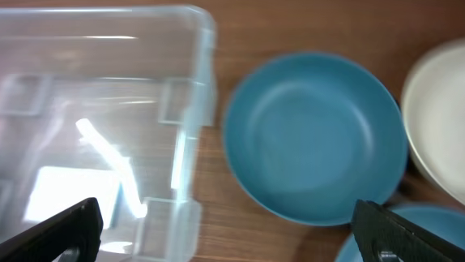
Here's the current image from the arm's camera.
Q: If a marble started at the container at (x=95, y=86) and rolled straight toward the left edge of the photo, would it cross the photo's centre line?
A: no
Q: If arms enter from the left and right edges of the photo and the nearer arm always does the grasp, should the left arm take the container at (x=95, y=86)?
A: yes
